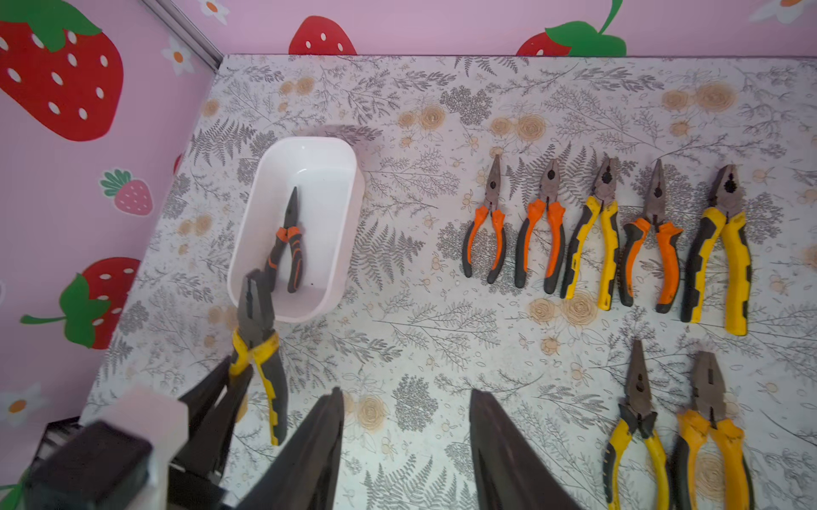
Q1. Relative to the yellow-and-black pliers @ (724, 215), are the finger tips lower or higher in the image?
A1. lower

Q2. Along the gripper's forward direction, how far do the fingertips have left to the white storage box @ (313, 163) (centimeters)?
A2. 42.4

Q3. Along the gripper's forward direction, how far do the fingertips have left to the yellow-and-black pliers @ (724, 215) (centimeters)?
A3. 23.8

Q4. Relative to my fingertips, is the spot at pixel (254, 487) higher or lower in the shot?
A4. lower

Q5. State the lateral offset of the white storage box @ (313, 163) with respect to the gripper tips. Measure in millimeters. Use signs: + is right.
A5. -151

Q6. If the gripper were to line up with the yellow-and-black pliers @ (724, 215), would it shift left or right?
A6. right

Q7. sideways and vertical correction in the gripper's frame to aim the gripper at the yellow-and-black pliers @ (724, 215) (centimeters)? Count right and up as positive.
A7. (35.3, -2.1)

